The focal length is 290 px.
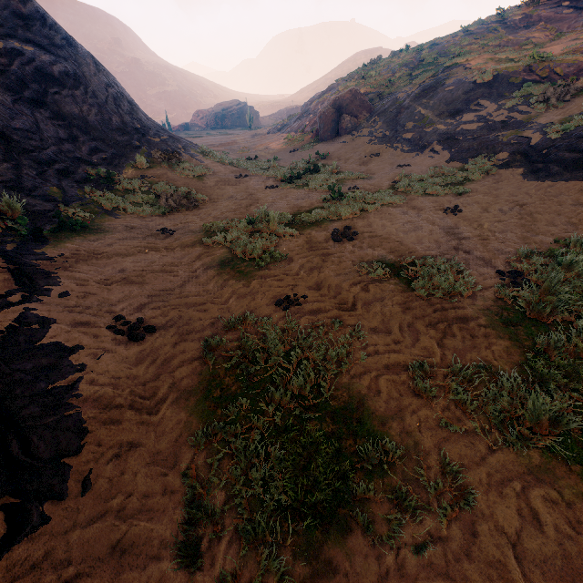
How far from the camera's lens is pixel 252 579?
1848 mm

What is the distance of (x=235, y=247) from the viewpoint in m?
6.39

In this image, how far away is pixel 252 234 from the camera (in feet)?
23.2

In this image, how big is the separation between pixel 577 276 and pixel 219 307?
5.62 metres

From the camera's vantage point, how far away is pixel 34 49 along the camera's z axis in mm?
10891

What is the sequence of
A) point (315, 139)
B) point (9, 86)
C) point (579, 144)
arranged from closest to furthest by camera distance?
point (579, 144), point (9, 86), point (315, 139)

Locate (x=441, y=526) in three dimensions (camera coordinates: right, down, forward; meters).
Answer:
(1.03, 1.62, 2.01)

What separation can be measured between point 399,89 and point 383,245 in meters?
18.8

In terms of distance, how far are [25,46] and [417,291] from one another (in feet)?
52.7

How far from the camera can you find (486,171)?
9836mm

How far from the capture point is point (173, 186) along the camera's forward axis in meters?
10.6

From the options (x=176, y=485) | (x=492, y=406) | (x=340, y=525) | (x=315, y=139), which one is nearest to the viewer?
(x=340, y=525)

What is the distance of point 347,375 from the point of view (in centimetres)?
320

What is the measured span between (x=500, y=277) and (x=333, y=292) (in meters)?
2.77

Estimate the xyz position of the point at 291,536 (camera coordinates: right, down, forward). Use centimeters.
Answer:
(0, 170, 202)

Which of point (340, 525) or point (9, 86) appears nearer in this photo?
point (340, 525)

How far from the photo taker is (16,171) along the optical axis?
295 inches

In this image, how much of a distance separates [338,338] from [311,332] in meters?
0.38

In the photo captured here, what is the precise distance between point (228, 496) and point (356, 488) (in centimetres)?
99

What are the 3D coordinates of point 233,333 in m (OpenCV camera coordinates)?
(-0.78, 0.57, 3.94)

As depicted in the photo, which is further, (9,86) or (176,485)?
(9,86)

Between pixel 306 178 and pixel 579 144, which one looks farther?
pixel 306 178

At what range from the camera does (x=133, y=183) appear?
10031 millimetres
